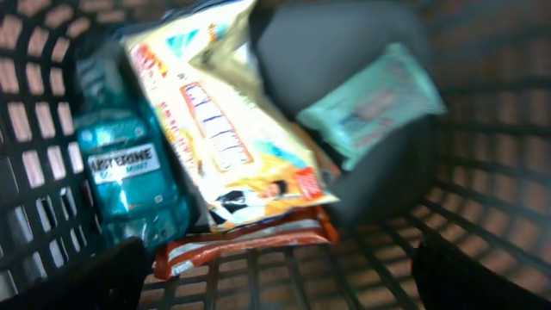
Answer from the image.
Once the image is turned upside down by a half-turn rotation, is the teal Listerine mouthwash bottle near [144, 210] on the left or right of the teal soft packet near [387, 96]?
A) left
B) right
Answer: B)
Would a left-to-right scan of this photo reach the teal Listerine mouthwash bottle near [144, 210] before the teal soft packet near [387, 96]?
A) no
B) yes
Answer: B)
